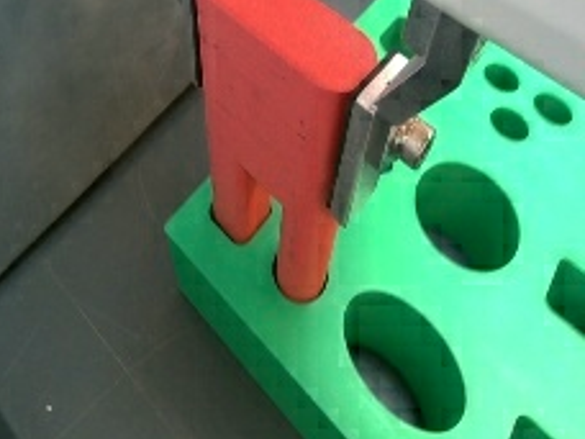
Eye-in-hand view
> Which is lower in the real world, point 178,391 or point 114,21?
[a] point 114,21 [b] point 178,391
b
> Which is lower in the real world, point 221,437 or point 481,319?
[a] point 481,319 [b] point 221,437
b
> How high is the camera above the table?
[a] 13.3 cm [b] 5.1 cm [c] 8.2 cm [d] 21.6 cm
d
